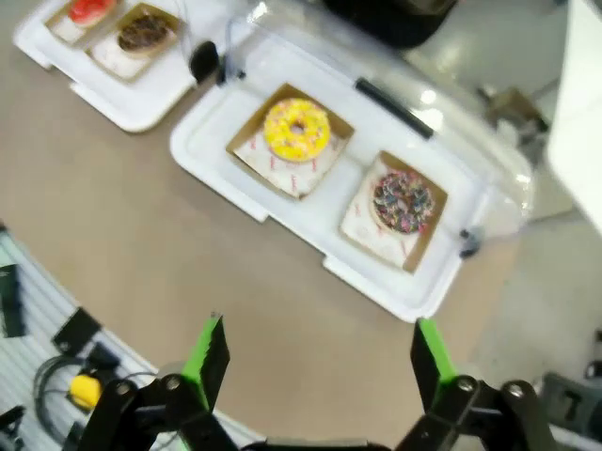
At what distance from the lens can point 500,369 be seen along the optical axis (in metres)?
1.40

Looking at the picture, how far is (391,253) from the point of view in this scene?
1.596 ft

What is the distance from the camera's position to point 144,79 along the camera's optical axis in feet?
1.54

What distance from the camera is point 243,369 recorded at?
0.44 metres

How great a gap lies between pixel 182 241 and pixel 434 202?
372 millimetres

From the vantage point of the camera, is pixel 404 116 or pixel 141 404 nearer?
pixel 141 404

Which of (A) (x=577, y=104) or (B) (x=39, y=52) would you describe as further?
(A) (x=577, y=104)

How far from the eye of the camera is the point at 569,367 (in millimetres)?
1454

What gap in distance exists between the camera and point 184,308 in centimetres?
44.1

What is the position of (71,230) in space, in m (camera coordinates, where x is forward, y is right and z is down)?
(0.428, -0.342, -0.003)

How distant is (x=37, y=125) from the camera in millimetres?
437

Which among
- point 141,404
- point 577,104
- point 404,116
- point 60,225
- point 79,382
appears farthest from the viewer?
point 577,104

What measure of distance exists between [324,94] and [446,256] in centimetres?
31.5

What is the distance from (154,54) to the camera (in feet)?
1.52

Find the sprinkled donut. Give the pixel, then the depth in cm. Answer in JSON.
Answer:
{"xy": [403, 199], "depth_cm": 46.6}

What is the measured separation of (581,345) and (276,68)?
2.21m

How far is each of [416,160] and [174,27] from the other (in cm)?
46.2

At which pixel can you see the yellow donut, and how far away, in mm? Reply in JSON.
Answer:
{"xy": [298, 130], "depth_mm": 473}

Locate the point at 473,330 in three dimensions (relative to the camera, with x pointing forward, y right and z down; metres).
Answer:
(0.503, 0.286, 0.162)
